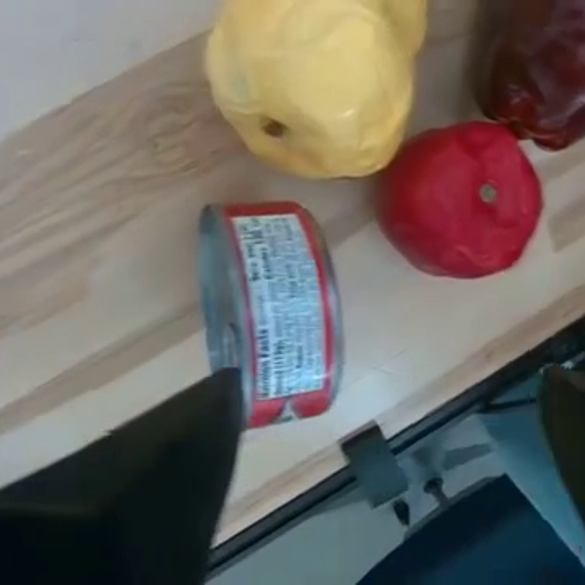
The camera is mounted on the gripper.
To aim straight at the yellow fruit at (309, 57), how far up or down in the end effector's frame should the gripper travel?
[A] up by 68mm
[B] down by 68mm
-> [A]
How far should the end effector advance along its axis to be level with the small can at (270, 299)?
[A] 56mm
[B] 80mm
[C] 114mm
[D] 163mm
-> [A]
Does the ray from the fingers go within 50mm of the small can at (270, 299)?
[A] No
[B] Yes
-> [B]
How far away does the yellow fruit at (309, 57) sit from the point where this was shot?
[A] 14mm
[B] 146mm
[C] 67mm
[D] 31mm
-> [B]
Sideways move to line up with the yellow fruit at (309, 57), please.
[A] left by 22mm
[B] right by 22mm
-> [A]
